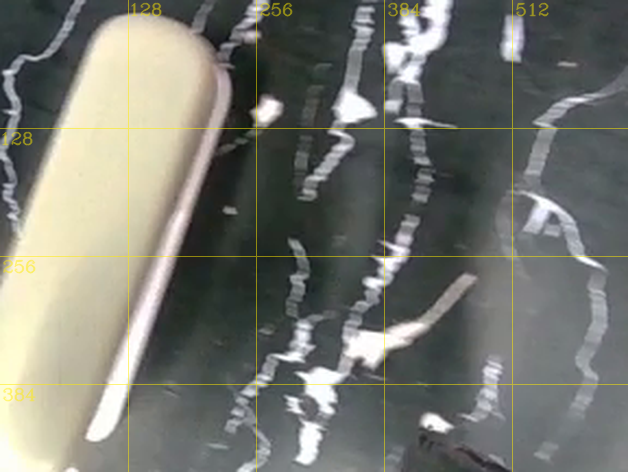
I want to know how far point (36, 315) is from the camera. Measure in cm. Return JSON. {"estimate_cm": 17.1}
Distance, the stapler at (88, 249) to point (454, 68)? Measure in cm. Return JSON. {"estimate_cm": 10.0}
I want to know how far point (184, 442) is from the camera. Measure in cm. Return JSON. {"estimate_cm": 22.6}
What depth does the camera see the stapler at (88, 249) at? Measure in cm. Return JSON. {"estimate_cm": 17.4}
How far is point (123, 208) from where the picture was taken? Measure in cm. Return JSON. {"estimate_cm": 17.6}
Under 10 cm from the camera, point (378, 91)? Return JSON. {"estimate": false}
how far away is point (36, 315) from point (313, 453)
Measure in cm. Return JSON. {"estimate_cm": 9.0}
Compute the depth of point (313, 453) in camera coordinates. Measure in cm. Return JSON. {"estimate_cm": 22.6}
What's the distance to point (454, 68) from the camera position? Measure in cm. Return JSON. {"estimate_cm": 21.8}
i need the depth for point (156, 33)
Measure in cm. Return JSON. {"estimate_cm": 18.1}
